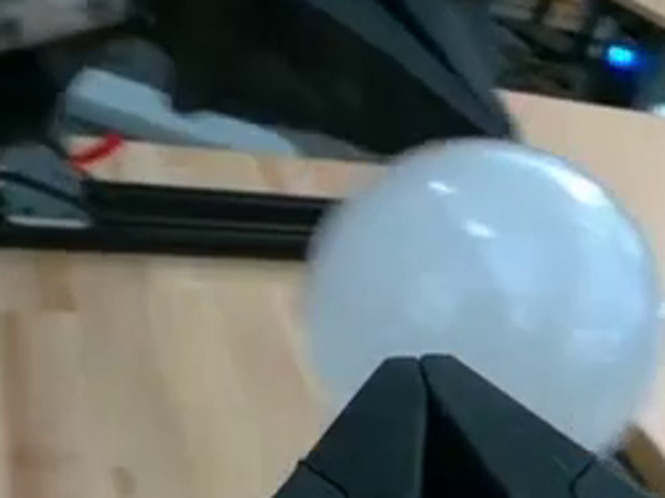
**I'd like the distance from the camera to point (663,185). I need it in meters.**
That's 1.048 meters.

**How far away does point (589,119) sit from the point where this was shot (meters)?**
Approximately 1.205 meters.

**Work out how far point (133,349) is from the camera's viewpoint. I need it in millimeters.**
Roughly 527 millimeters.

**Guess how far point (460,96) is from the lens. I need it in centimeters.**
The depth is 18.8 centimeters.

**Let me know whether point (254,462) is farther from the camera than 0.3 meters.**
Yep.

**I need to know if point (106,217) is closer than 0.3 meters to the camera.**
Nope.

